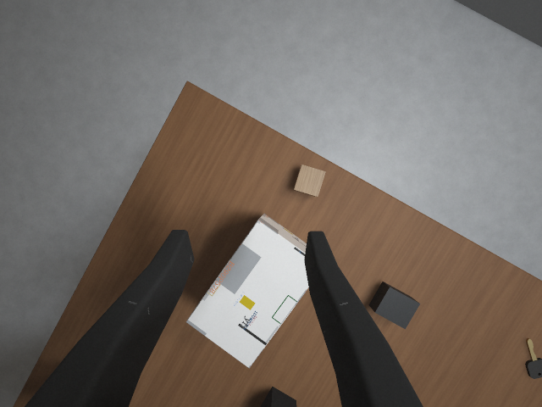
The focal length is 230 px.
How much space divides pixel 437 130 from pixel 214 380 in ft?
4.032

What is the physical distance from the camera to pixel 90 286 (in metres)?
0.338

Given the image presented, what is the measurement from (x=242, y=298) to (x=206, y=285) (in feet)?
0.372

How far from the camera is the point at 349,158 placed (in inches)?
41.10

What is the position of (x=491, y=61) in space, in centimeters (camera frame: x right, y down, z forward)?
(97.3, -62.6, 100.5)

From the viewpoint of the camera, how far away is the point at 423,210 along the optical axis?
3.400 ft

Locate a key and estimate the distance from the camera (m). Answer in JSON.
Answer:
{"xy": [533, 363], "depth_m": 0.310}

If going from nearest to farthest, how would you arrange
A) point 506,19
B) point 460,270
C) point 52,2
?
point 460,270 → point 506,19 → point 52,2

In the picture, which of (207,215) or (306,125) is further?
(306,125)

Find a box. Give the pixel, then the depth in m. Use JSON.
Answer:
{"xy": [253, 292], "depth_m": 0.237}

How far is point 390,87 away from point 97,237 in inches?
60.86

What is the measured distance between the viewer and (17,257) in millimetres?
1128

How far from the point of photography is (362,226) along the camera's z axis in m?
0.318

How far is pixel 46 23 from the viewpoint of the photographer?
108.7 cm

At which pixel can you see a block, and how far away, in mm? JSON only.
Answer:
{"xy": [309, 181], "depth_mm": 299}

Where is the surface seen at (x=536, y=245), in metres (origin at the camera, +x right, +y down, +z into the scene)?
(1.188, 0.188, 1.019)

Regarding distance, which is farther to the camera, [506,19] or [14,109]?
[14,109]

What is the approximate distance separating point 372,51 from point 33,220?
70.73 inches

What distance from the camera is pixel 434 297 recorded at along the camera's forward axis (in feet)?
1.037

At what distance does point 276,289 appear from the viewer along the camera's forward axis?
23.6 cm
